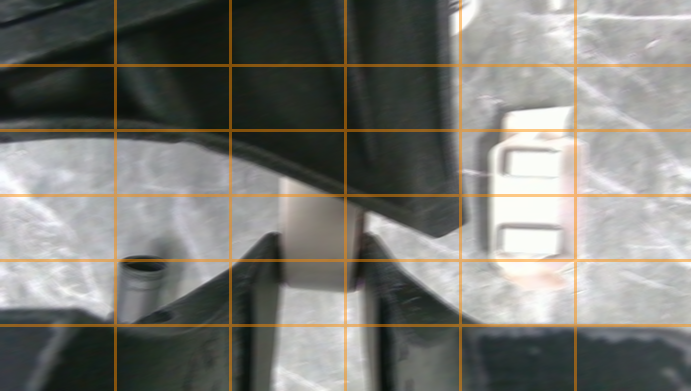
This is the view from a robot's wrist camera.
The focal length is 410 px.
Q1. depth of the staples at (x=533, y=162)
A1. About 18.9cm

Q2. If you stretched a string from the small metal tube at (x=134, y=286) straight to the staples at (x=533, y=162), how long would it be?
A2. About 20.7cm

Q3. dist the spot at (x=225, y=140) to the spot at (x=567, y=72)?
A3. About 17.6cm

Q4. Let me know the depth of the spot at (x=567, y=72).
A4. About 19.1cm

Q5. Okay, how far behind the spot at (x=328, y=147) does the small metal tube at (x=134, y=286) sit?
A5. About 11.5cm

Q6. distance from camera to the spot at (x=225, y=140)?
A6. About 7.9cm

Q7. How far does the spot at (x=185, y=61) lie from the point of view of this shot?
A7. About 7.5cm

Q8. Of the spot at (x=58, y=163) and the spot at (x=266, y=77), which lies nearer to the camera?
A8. The spot at (x=266, y=77)

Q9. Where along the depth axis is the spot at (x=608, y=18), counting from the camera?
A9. About 18.5cm

